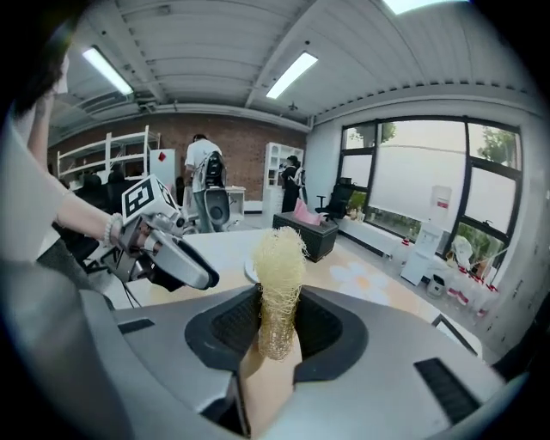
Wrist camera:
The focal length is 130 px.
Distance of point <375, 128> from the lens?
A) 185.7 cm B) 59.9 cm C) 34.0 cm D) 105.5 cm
A) 185.7 cm
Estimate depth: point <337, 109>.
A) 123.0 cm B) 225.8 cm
B) 225.8 cm
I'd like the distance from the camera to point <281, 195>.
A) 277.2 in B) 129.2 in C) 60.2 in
B) 129.2 in
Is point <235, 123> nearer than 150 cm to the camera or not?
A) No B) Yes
A) No
